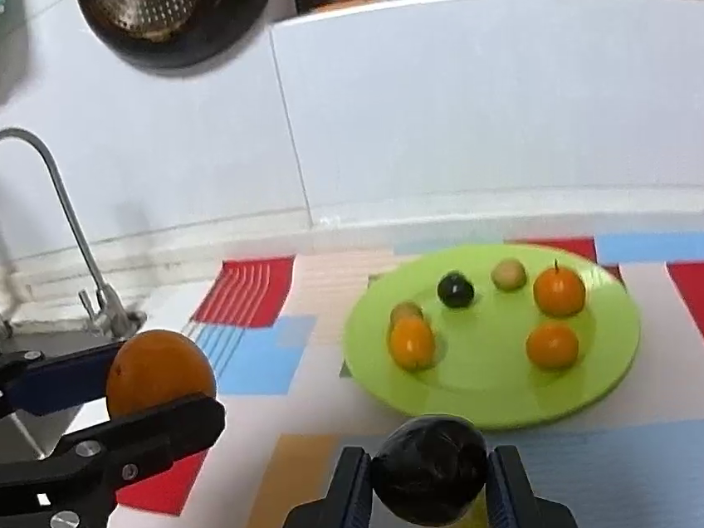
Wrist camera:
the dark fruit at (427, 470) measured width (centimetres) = 2.4
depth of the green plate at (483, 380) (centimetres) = 34.3
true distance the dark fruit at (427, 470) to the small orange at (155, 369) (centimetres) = 8.8
